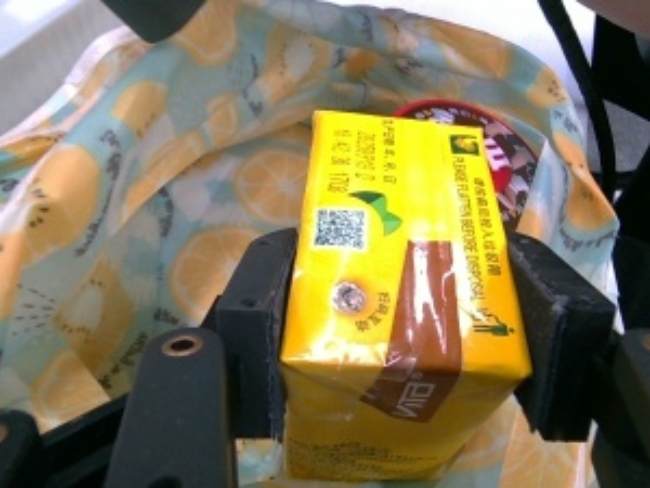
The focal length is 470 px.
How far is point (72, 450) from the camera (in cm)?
6.5
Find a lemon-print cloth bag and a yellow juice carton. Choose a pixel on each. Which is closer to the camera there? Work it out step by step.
Lemon-print cloth bag: pixel (68, 237), depth ≈ 11.7 cm
Yellow juice carton: pixel (406, 356), depth ≈ 7.5 cm
Comparison: 7.5 < 11.7
Closer: yellow juice carton
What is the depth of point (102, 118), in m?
0.12
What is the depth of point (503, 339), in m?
0.08
